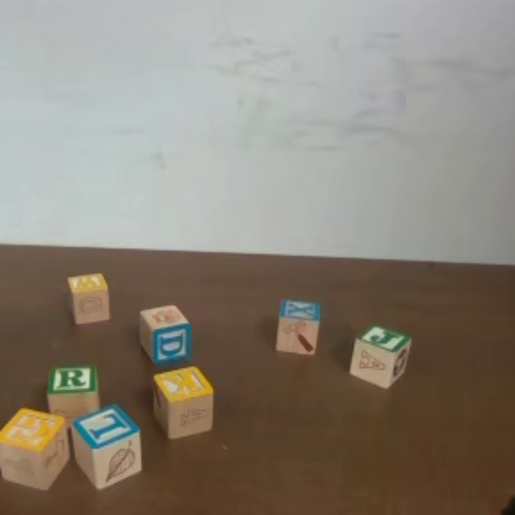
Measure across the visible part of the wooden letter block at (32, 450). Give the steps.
Physical span ≈ 4.0 cm
Edge pixels: (25, 484), (40, 414)
Span in the image = √((40 − 25)² + (484 − 414)²) = 72 px
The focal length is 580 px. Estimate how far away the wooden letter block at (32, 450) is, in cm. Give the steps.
Distance from the camera = focal length × physical span / span in the image = 580 × 4.0 / 72 = 32.2 cm
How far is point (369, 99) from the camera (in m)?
0.558
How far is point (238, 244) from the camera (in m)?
0.643
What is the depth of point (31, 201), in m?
0.639
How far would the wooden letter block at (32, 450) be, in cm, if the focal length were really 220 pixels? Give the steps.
Distance from the camera = focal length × physical span / span in the image = 220 × 4.0 / 72 = 12.2 cm
